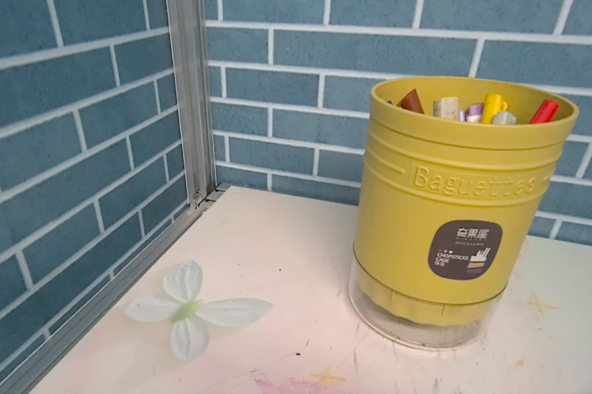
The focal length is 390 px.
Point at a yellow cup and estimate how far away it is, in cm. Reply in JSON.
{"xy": [454, 179], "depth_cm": 21.7}
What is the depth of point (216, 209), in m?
0.457
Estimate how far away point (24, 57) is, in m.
0.295
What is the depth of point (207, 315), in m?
0.318
